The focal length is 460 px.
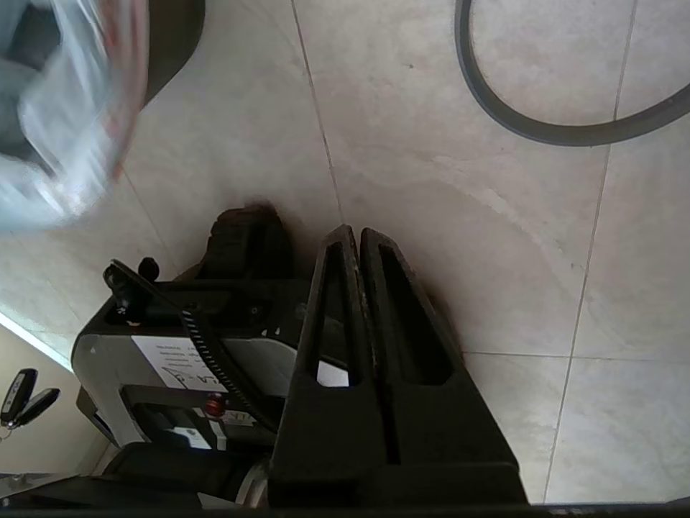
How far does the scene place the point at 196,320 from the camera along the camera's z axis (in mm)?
397

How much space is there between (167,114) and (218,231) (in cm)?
16.2

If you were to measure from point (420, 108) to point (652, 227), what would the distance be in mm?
297

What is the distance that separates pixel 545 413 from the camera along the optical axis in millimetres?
810

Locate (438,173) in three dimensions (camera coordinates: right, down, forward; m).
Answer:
(0.107, -0.099, 0.550)

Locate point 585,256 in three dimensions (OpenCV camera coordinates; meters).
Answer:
(0.294, -0.003, 0.586)

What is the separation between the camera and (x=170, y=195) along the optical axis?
0.655 metres

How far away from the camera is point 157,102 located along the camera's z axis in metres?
0.561

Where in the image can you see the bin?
(173, 43)

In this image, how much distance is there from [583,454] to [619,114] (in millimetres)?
658

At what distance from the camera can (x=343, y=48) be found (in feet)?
1.565

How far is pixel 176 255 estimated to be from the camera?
73.8cm

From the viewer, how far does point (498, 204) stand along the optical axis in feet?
1.847

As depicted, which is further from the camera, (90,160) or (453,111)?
(453,111)

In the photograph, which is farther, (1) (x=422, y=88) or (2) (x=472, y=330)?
(2) (x=472, y=330)

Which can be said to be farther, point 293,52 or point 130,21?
point 293,52

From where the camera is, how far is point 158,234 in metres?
0.714

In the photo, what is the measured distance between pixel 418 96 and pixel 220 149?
25.7 centimetres
